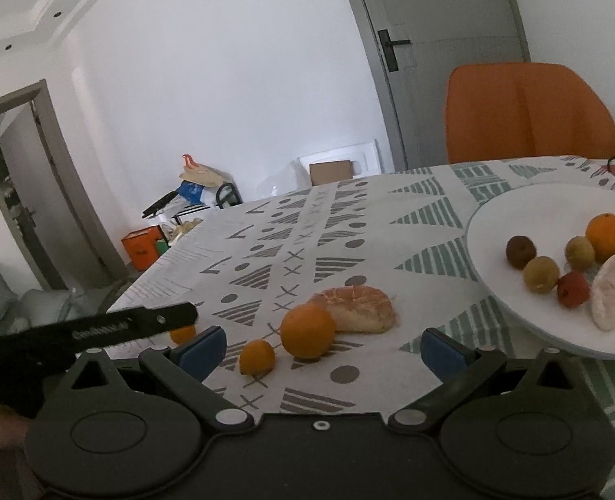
<question>Please tell me the depth of the spot at pixel (264, 90) as seen from the camera.</question>
<answer>5.2 feet.</answer>
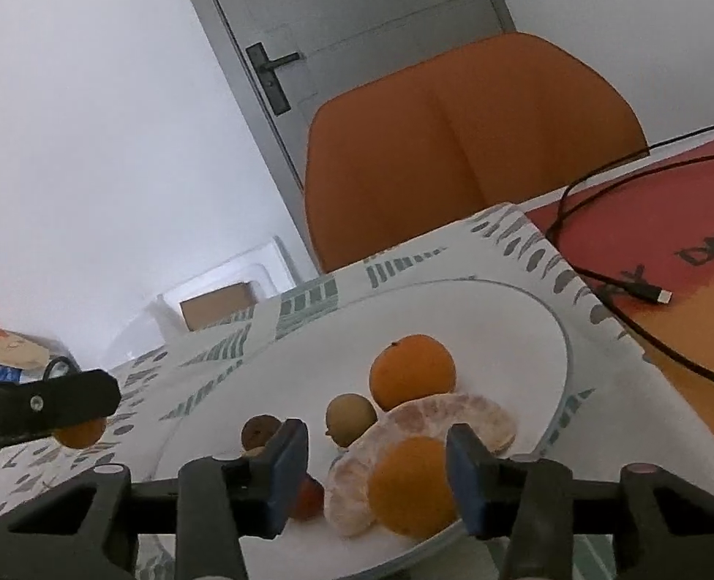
<question>Please tell me the depth of the spot at pixel (195, 348) as seen from the camera.</question>
<answer>1.7 feet.</answer>
